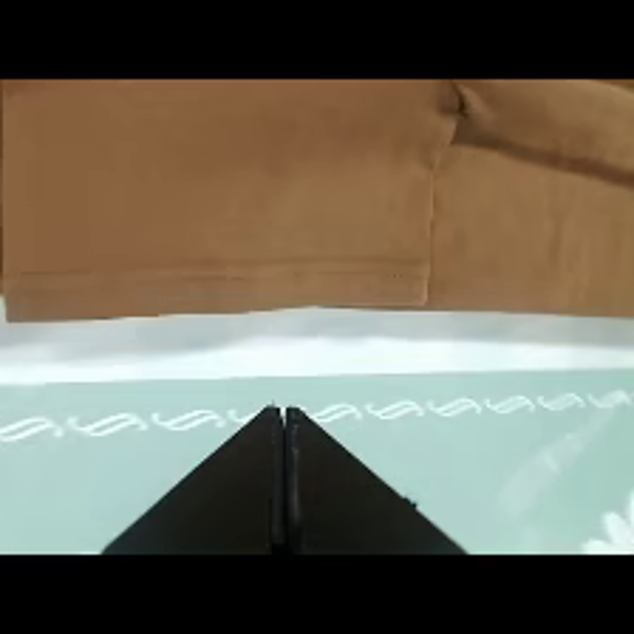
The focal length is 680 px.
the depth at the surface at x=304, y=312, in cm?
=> 31.5
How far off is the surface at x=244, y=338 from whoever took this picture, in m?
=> 0.306
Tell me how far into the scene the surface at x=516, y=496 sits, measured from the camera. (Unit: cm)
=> 37.5
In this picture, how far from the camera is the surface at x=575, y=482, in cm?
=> 38.9
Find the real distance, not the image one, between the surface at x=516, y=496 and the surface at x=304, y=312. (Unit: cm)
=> 16.6
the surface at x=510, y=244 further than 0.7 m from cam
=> No.
